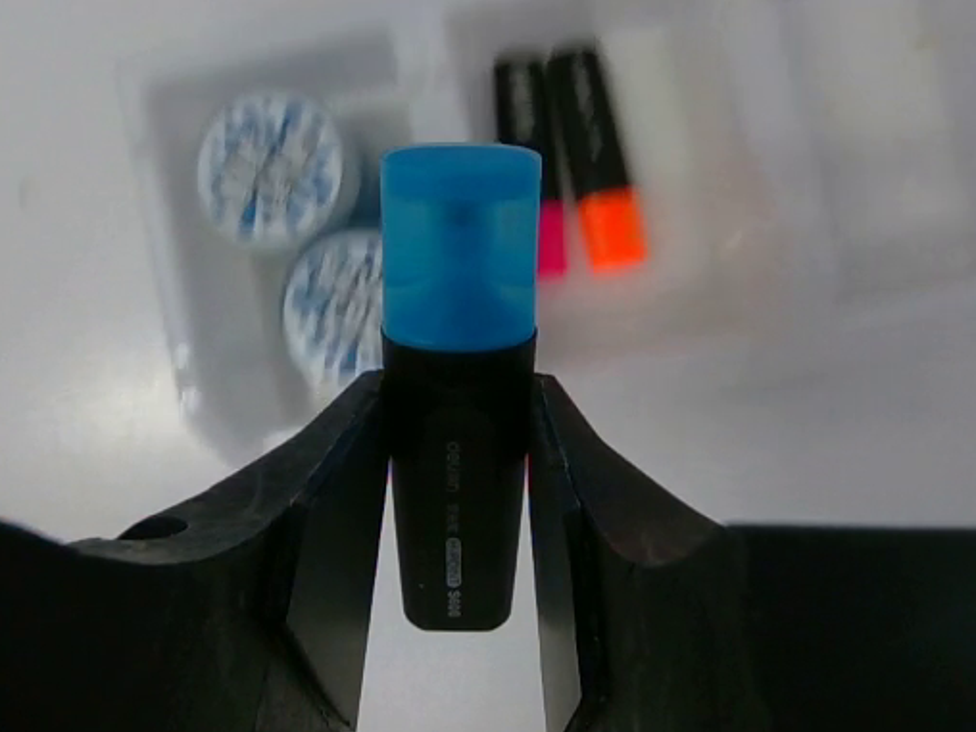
Hey, how wide's the orange-capped highlighter? Reply in plain English.
=> Close to 2.4 centimeters.
What's the span of the orange-capped highlighter along its longest direction? Reply in plain English.
=> Around 10.6 centimeters long.
Find the distance between the white three-compartment tray seen at (840, 39) and the orange-capped highlighter seen at (606, 195). Reply in plain English.
=> They're about 13.5 centimeters apart.
